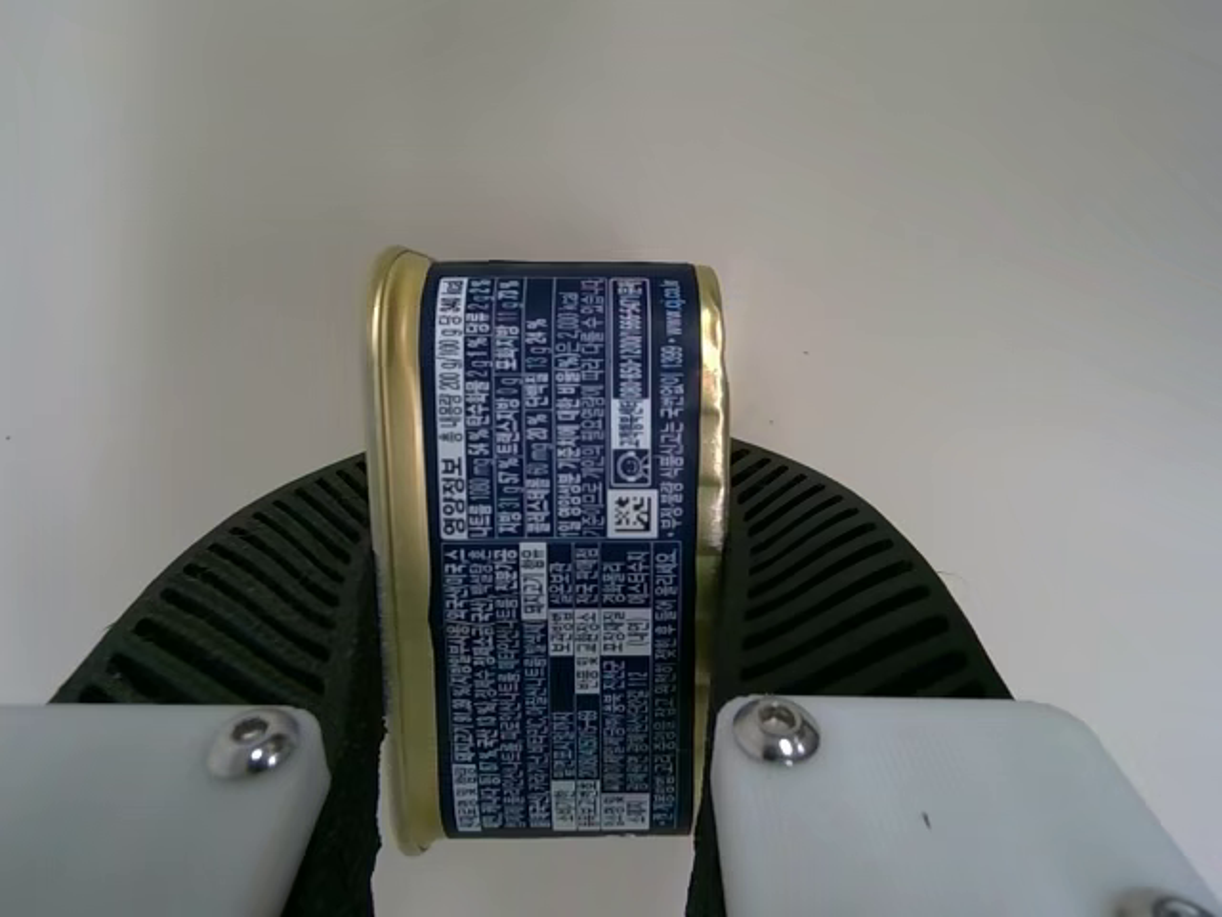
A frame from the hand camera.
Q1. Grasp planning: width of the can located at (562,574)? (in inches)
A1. Probably around 1.8 inches.

